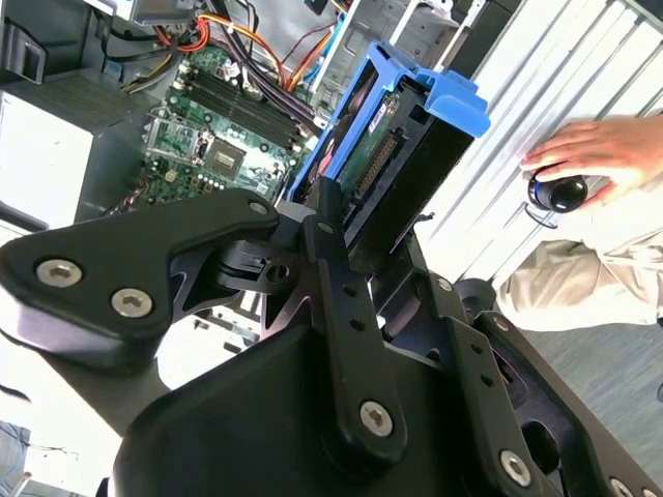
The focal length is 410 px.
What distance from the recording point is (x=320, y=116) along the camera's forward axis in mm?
352

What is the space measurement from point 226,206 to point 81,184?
1.182 feet

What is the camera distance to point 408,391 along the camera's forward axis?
81 millimetres

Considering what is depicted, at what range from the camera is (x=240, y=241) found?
0.10 m

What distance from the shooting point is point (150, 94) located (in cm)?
49.1

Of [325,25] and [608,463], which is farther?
[325,25]

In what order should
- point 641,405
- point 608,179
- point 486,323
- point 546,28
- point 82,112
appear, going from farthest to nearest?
point 641,405
point 608,179
point 546,28
point 82,112
point 486,323

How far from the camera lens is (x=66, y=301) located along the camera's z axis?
0.06 meters

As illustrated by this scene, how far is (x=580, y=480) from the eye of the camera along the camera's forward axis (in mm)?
81

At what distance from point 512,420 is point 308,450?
0.134ft

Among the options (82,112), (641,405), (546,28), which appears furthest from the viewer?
(641,405)

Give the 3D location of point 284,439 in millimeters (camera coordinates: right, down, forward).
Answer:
(-7, 29, 62)

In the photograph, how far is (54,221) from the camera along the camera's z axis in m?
0.41

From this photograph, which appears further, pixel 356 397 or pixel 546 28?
pixel 546 28

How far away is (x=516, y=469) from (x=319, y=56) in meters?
0.41

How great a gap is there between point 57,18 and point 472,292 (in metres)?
0.60

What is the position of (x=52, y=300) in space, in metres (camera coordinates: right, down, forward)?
(-0.041, 0.008, 0.060)

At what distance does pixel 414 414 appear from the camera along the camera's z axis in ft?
0.25

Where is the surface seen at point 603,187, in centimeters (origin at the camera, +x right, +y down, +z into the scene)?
(32.4, -6.9, 48.2)

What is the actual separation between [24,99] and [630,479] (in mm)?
459

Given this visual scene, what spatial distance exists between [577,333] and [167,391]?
2018 millimetres

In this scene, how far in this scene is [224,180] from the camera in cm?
53.1

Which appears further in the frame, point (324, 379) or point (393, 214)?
point (393, 214)
